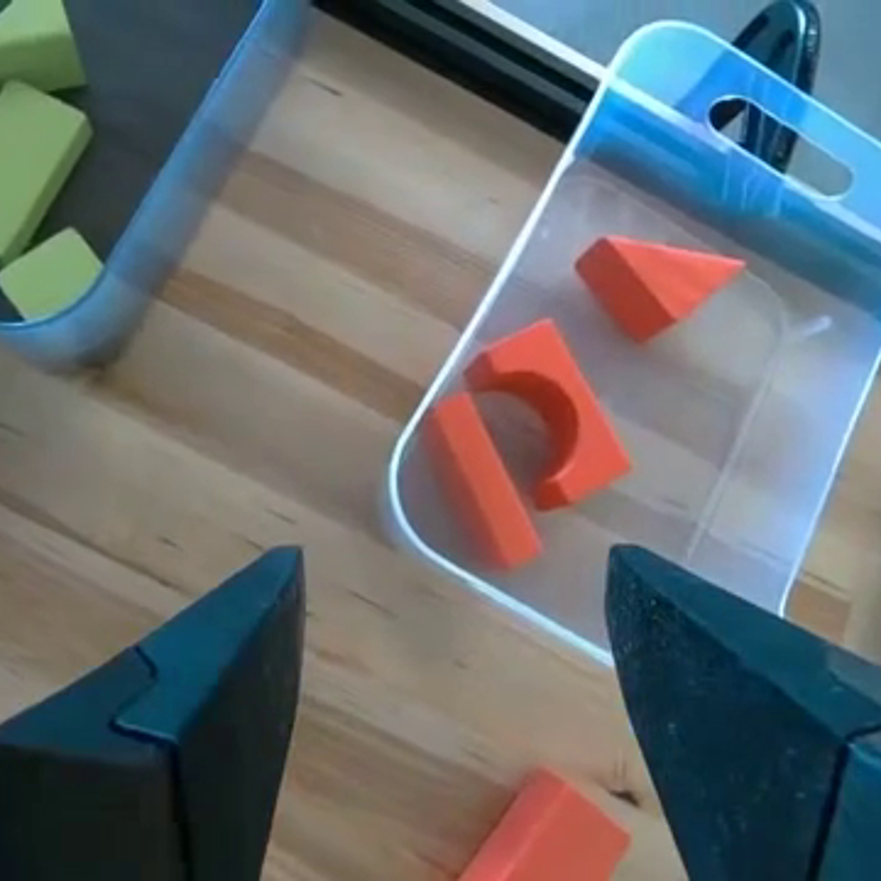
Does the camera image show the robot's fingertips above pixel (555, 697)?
yes
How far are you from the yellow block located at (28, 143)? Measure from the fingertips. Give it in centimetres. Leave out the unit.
24.2
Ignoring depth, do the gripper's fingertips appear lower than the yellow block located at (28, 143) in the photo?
yes
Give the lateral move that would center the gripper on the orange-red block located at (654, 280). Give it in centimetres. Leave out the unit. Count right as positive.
8.6
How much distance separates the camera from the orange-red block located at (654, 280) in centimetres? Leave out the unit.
29.0
